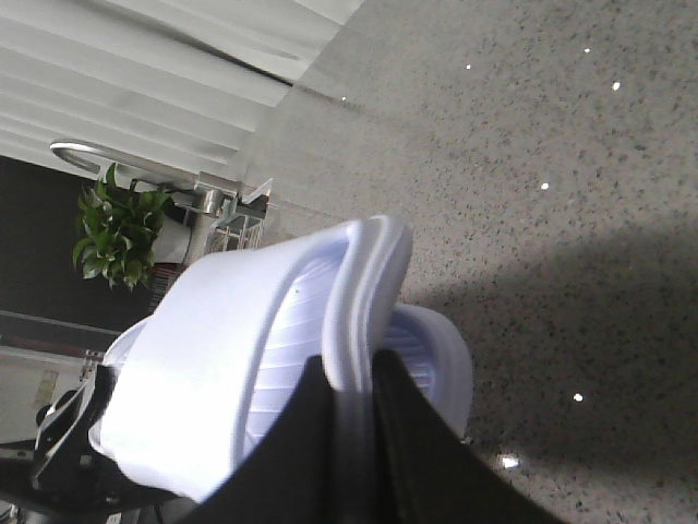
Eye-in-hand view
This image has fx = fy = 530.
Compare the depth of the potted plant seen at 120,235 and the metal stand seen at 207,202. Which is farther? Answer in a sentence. The potted plant lies farther out.
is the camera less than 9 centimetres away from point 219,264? No
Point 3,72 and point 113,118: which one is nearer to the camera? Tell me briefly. Closer: point 3,72
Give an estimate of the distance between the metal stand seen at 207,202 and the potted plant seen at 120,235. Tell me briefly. approx 67 centimetres
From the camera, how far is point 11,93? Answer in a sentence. I'd say 124 centimetres.
